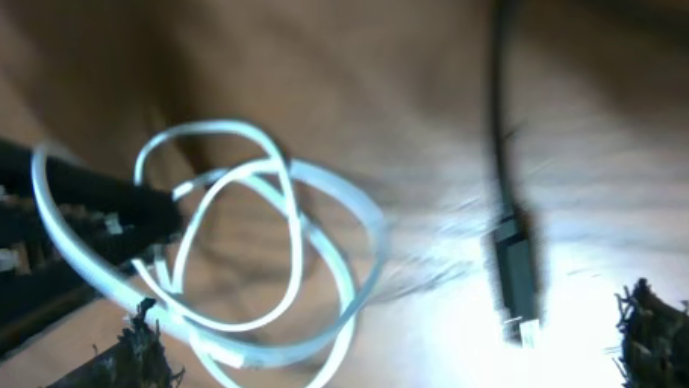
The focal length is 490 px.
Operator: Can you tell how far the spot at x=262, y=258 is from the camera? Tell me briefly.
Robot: 21cm from the camera.
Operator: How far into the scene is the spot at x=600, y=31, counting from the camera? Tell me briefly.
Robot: Close to 14cm.
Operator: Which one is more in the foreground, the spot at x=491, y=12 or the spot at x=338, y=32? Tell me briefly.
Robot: The nearer one is the spot at x=491, y=12.
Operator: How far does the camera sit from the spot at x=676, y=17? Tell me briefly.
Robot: Close to 13cm.
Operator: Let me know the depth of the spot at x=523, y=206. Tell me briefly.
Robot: Estimated at 16cm.
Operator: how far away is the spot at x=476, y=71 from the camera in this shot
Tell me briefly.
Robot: Roughly 15cm from the viewpoint.
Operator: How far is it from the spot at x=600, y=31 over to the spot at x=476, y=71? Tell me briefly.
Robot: About 4cm, straight-line.
